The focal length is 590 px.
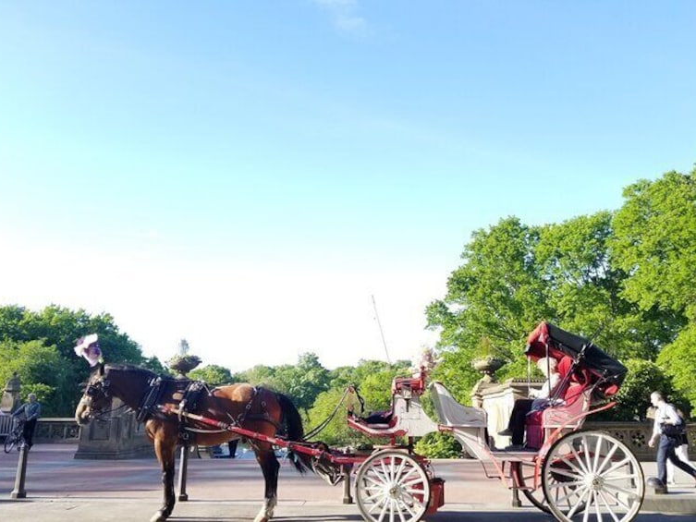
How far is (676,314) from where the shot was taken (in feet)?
105

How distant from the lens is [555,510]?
7.15 meters

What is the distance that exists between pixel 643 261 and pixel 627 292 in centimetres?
167

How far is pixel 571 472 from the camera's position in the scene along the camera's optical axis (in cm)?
788

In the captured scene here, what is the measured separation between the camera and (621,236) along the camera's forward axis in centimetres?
3073

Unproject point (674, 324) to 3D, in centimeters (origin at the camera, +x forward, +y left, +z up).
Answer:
(3242, -1809, -354)

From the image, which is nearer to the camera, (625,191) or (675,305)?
(675,305)

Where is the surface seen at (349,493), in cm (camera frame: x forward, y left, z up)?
(1008, -3, -401)

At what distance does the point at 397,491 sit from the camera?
23.9 ft

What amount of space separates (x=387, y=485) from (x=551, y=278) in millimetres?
32500

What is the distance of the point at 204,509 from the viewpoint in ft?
30.3

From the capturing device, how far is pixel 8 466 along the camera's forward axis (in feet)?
56.0

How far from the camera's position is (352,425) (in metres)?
8.13

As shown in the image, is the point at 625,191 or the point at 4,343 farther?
the point at 4,343

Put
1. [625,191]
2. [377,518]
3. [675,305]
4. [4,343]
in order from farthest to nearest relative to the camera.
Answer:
1. [4,343]
2. [625,191]
3. [675,305]
4. [377,518]

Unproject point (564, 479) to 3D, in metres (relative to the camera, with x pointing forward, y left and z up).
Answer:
(8.37, -3.09, -3.12)

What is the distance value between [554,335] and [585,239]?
30551 mm

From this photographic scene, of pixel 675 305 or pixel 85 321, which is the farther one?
pixel 85 321

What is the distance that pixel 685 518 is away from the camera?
27.8 feet

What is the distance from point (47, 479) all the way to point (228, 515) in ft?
24.2

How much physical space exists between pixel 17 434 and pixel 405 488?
21.2m

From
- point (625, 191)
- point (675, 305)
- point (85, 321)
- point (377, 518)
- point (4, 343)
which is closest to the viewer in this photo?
point (377, 518)

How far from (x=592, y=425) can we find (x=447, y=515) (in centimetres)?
1231
